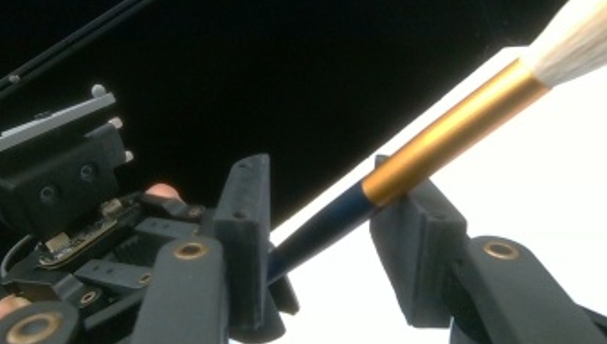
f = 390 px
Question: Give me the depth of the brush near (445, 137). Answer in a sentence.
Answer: From the lens, the brush near (445, 137) is about 7.1 centimeters away.

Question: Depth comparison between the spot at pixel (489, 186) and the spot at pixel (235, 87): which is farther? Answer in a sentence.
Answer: Comparing how far the spot at pixel (489, 186) and the spot at pixel (235, 87) are from the camera, the farther is the spot at pixel (235, 87).

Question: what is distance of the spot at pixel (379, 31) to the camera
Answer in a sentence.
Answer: The scene depth at the spot at pixel (379, 31) is 107.3 centimeters.

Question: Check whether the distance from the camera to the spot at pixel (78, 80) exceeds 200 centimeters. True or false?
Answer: false

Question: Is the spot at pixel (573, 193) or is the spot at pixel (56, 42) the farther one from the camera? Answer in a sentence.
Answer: Of the spot at pixel (573, 193) and the spot at pixel (56, 42), the more remote from the camera is the spot at pixel (56, 42).

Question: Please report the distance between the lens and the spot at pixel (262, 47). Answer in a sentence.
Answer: The range from the camera to the spot at pixel (262, 47) is 96.0 centimeters.

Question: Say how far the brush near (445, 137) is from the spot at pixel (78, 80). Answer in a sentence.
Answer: The Euclidean distance from the brush near (445, 137) to the spot at pixel (78, 80) measures 95.2 centimeters.

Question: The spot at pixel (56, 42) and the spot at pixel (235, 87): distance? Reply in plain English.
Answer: Straight-line distance, the spot at pixel (56, 42) to the spot at pixel (235, 87): 40.3 centimeters.

